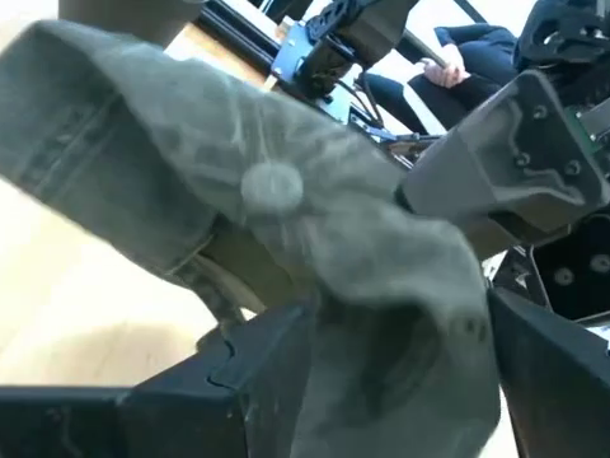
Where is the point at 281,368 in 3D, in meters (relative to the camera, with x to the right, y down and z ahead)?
(-0.004, 0.026, 0.078)

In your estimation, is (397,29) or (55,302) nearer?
(55,302)

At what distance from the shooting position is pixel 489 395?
9.9 centimetres

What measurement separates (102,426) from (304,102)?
526mm

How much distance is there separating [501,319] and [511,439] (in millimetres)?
427

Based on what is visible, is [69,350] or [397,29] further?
[397,29]

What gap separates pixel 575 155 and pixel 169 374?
137 mm

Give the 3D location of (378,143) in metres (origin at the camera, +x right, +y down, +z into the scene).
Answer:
(0.106, -0.123, 0.584)

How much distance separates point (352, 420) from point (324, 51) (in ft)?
1.61

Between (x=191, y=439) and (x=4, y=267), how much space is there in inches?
9.54

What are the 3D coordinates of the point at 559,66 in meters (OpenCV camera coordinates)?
(0.101, -0.065, 0.153)

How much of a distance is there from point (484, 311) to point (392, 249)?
0.096 feet

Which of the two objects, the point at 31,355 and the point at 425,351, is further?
the point at 31,355

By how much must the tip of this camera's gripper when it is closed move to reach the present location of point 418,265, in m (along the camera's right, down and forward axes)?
(0.009, -0.010, 0.003)

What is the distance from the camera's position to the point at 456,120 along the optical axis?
1119 millimetres

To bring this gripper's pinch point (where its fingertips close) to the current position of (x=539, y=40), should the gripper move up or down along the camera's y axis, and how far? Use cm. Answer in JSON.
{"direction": "up", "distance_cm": 9.8}

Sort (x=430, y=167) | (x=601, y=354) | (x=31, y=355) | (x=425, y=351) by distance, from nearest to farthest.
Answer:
(x=601, y=354) → (x=425, y=351) → (x=430, y=167) → (x=31, y=355)

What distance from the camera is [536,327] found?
7.7 cm

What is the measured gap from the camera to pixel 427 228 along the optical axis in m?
0.11

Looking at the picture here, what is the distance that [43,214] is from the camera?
27.4 centimetres

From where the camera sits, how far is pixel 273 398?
0.246 ft

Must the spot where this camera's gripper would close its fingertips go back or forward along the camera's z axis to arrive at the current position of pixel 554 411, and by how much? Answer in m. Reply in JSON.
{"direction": "back", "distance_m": 0.037}

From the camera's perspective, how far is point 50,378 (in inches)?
8.92

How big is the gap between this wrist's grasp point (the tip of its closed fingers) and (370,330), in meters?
0.01

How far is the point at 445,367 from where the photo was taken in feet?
0.34

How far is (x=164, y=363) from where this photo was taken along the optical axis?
66 mm

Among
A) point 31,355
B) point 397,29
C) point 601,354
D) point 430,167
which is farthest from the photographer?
point 397,29
